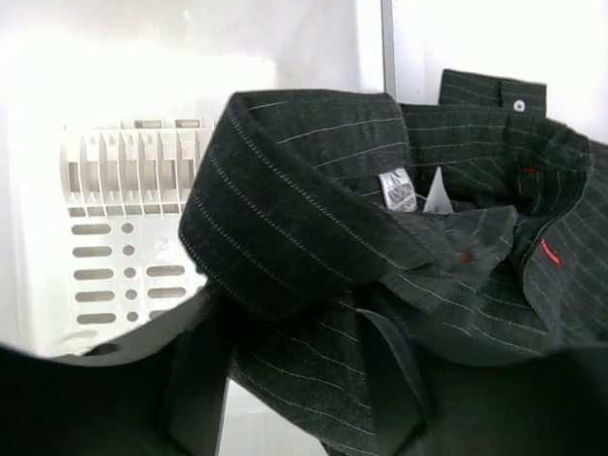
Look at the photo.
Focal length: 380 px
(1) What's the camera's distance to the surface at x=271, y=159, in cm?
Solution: 11
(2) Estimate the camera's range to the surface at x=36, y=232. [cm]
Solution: 30
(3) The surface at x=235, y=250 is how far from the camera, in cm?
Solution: 11
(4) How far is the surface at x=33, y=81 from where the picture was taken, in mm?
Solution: 295
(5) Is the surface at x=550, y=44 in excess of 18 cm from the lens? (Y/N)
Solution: Y
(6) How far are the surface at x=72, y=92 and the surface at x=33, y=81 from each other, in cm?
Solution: 3
